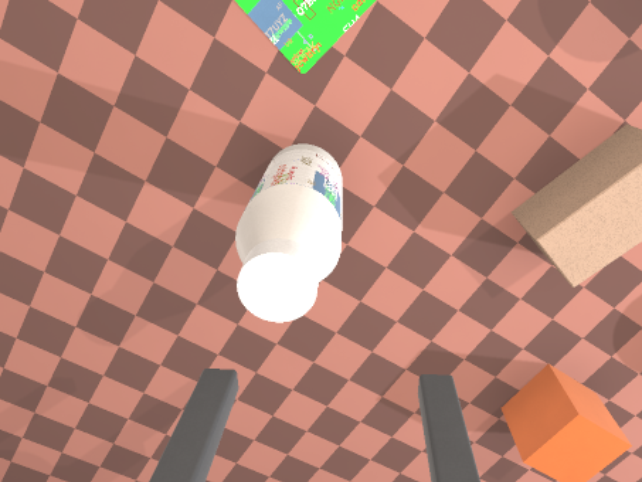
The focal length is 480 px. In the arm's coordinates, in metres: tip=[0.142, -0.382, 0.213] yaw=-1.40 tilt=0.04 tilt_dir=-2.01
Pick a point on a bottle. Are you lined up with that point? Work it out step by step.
Bottle: at (289, 233)
Where the gripper would land: (335, 234)
Offset right in the image ~ -0.017 m
Offset up in the image ~ 0.051 m
Image right, in the arm's axes = (cos(yaw), sin(yaw)) = (cos(-1.40), sin(-1.40)) = (0.170, -0.985)
Image up, in the arm's axes = (-sin(yaw), cos(yaw)) = (0.985, 0.170)
Move = offset right * image right + offset up * image up = -0.017 * (0.170, -0.985) + 0.051 * (0.985, 0.170) = (0.047, 0.025) m
Goal = tip + move = (0.142, -0.382) + (0.047, 0.025) = (0.189, -0.357) m
Length of the move = sqrt(0.047**2 + 0.025**2) = 0.053 m
Lined up (within 0.02 m)? 0.053 >= 0.02, so no
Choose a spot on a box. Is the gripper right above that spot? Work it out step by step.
Box: at (608, 202)
Where the gripper would land: (335, 234)
Offset right in the image ~ 0.151 m
Offset up in the image ~ 0.042 m
Image right, in the arm's axes = (cos(yaw), sin(yaw)) = (cos(-1.40), sin(-1.40)) = (0.170, -0.985)
Image up, in the arm's axes = (-sin(yaw), cos(yaw)) = (0.985, 0.170)
Move = offset right * image right + offset up * image up = 0.151 * (0.170, -0.985) + 0.042 * (0.985, 0.170) = (0.067, -0.142) m
Goal = tip + move = (0.142, -0.382) + (0.067, -0.142) = (0.209, -0.524) m
Length of the move = sqrt(0.067**2 + (-0.142)**2) = 0.157 m
Lined up (within 0.02 m)? 0.157 >= 0.02, so no
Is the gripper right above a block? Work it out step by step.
Block: at (563, 428)
Where the gripper would land: (335, 234)
Offset right in the image ~ 0.159 m
Offset up in the image ~ -0.121 m
Image right, in the arm's axes = (cos(yaw), sin(yaw)) = (cos(-1.40), sin(-1.40)) = (0.170, -0.985)
Image up, in the arm's axes = (-sin(yaw), cos(yaw)) = (0.985, 0.170)
Move = offset right * image right + offset up * image up = 0.159 * (0.170, -0.985) + (-0.121) * (0.985, 0.170) = (-0.092, -0.177) m
Goal = tip + move = (0.142, -0.382) + (-0.092, -0.177) = (0.050, -0.559) m
Length of the move = sqrt((-0.092)**2 + (-0.177)**2) = 0.199 m
Lined up (within 0.02 m)? 0.199 >= 0.02, so no
